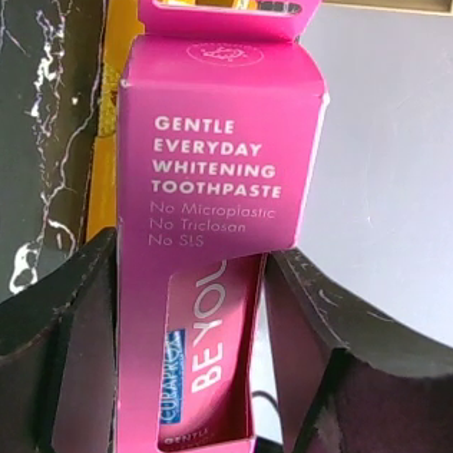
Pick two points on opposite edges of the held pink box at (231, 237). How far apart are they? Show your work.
Real size ≈ 3.7 cm
Endpoints: (116, 228), (295, 243)
Size in pixels = sqrt((295 - 116)^2 + (243 - 228)^2) = 180 px
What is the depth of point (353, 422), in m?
0.067
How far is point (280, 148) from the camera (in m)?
0.106
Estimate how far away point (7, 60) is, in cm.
28.2
